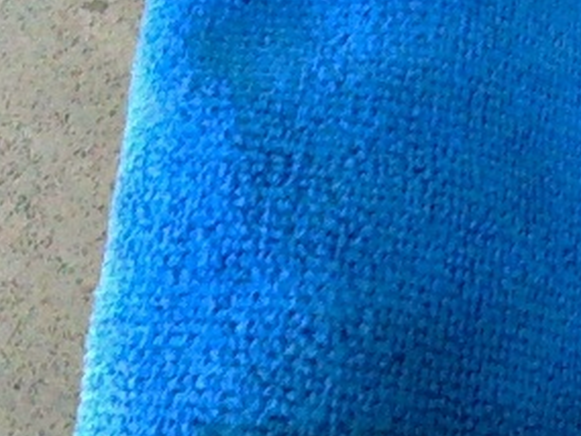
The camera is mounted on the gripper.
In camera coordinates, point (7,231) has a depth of 35.2 cm.
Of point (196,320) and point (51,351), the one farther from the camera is point (51,351).
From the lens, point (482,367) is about 10.6 cm away.
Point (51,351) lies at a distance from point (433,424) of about 24.2 cm.
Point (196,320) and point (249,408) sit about 1.5 cm from each other.
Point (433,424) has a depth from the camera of 10.2 cm.
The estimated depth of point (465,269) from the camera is 11.0 cm.
